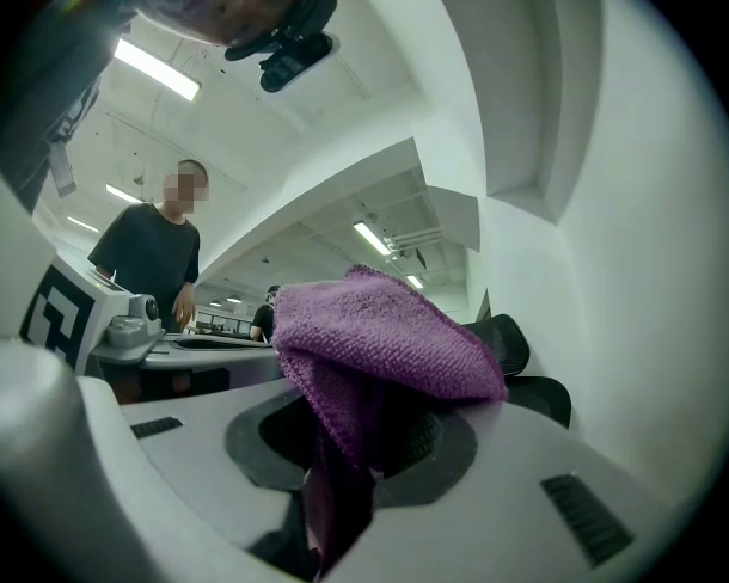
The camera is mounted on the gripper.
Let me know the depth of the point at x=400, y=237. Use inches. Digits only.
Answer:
138.4
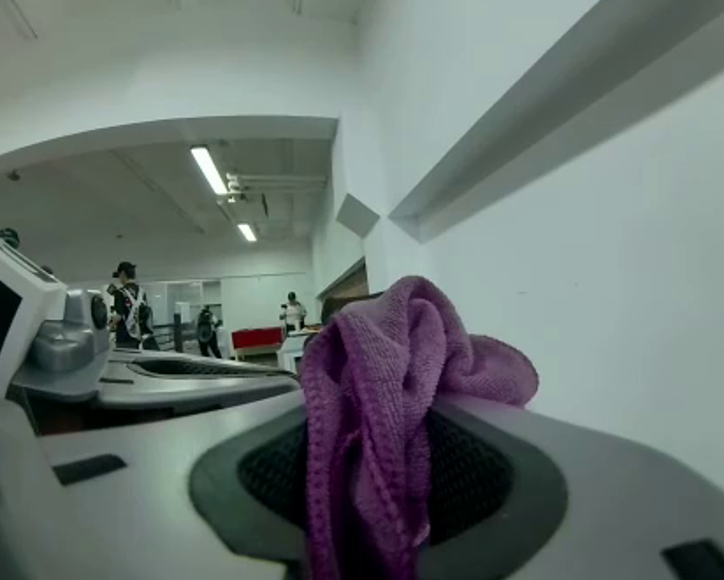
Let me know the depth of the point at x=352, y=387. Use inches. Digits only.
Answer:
3.9
